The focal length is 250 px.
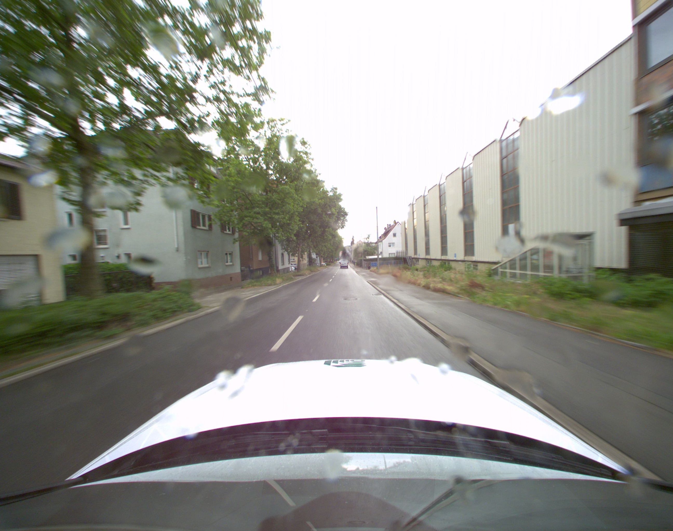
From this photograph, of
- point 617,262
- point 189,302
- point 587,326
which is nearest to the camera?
point 587,326

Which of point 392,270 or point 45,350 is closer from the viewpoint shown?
point 45,350

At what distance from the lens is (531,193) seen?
50.5ft

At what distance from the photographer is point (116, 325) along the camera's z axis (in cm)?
577

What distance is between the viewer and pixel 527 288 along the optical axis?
9.54m

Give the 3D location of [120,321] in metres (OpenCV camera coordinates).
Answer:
(-5.16, 1.32, 5.90)

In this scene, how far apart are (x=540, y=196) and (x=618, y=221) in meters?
5.19

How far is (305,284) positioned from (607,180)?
17295mm

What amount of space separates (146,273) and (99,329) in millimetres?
12118

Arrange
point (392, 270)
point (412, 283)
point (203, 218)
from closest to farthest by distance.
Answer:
1. point (412, 283)
2. point (203, 218)
3. point (392, 270)

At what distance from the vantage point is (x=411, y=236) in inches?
1680

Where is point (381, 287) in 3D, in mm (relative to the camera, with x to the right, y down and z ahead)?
(2385, 1360, 15066)

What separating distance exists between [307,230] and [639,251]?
32241mm

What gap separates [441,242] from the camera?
30081mm

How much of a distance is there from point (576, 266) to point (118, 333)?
1530cm

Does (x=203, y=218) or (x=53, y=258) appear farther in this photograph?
(x=203, y=218)

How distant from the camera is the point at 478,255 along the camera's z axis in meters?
21.8

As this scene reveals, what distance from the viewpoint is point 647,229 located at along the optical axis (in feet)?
30.0

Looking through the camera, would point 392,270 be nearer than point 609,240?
No

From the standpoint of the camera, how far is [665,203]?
8573mm

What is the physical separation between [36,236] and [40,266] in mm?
1199

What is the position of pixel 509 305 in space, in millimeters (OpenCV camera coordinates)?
(4811, 1180, 7184)

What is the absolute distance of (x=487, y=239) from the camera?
66.9 ft
